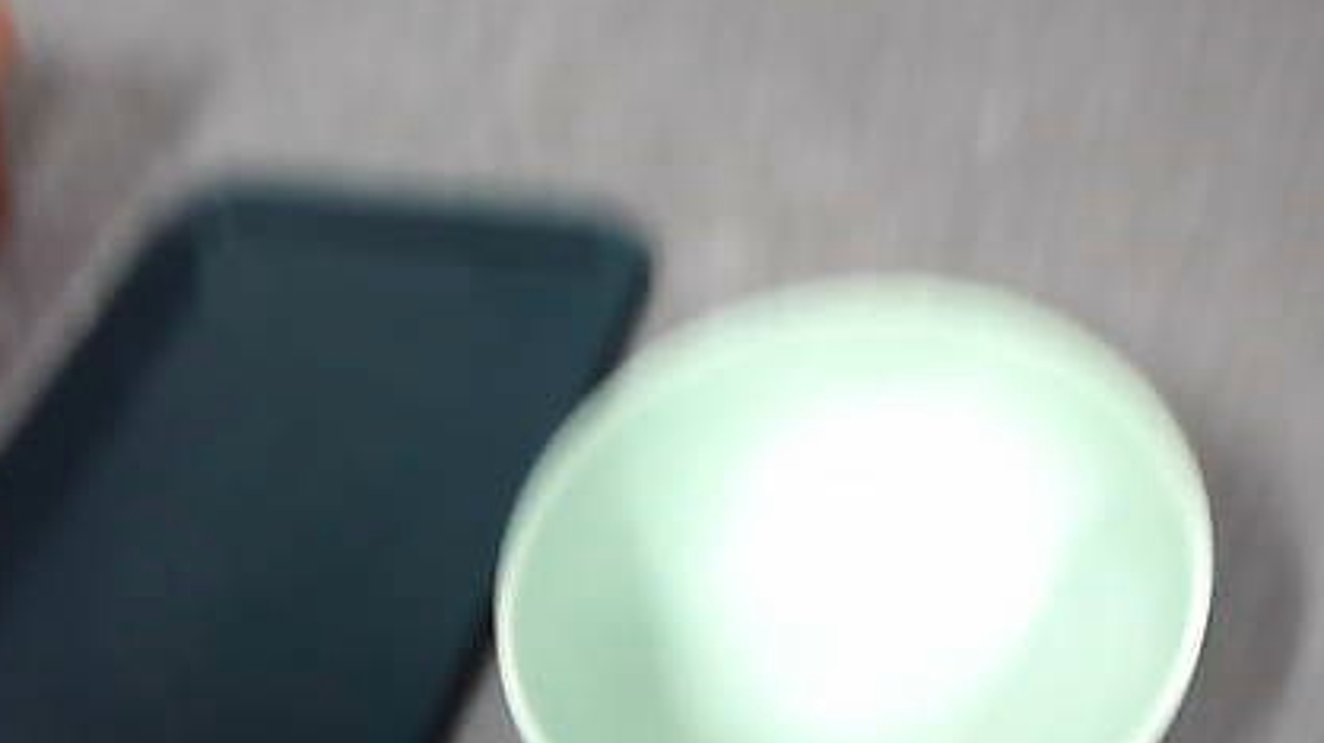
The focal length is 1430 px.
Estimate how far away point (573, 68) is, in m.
0.452
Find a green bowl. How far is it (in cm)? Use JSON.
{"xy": [855, 573], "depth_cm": 33.8}
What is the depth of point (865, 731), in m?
0.315
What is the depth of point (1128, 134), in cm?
39.7
